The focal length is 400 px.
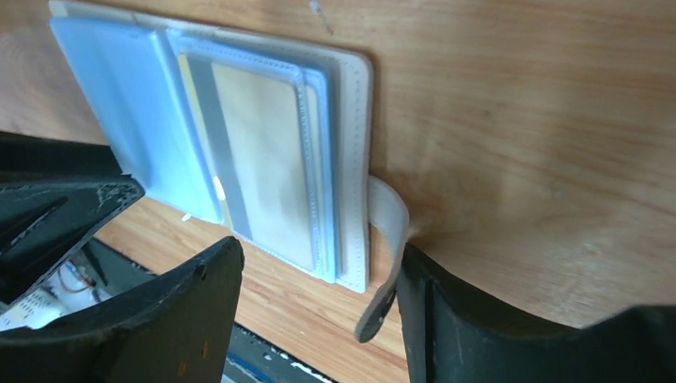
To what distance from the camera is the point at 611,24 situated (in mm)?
79

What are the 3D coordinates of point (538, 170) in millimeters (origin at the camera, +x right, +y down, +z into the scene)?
(52, -5, 104)

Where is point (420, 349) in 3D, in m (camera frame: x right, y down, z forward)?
(0.022, 0.041, 0.104)

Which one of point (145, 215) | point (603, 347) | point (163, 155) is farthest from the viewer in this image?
point (145, 215)

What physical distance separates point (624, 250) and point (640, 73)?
4.7 centimetres

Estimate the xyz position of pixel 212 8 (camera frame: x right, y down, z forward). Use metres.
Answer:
(-0.041, -0.060, 0.133)

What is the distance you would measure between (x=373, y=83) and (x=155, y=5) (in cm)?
9.2

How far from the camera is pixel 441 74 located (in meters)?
0.103

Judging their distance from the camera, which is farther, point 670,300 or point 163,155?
point 163,155

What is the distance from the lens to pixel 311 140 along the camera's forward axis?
0.450ft

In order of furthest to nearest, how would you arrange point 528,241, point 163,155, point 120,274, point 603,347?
point 120,274, point 163,155, point 528,241, point 603,347

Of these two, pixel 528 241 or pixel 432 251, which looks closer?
pixel 528 241

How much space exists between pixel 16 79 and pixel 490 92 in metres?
0.308

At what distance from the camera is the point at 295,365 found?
0.937 feet

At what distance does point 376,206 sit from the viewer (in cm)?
14.2

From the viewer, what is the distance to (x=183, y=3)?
140 millimetres

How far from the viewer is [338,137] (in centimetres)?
13.3

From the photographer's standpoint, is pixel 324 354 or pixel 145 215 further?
pixel 145 215

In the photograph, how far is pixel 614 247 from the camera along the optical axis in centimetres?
10.4

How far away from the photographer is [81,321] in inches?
3.00

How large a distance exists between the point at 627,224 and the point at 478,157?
3.9 centimetres

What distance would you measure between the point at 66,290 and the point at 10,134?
1.963 feet

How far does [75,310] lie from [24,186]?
726mm
